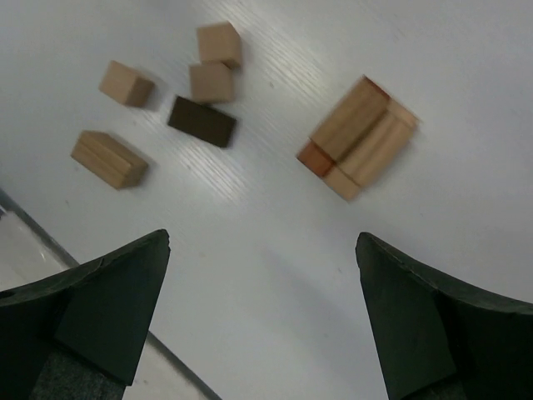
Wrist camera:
how long is the dark brown wood block at column 204, row 122 actually, not in the image
Tell me briefly.
6.0 centimetres.
What is the distance between the camera and the tan block at column 211, row 79? Tell me briefly.
27.9 centimetres.
1.5 centimetres: is the dark brown wood block at column 204, row 122 wider than that?
yes
Quick one: is the tan block at column 211, row 79 under 8 centimetres wide?
yes
Find the distance between the dark brown wood block at column 204, row 122 and the camera. Tell me briefly.
Estimated at 30.0 centimetres.
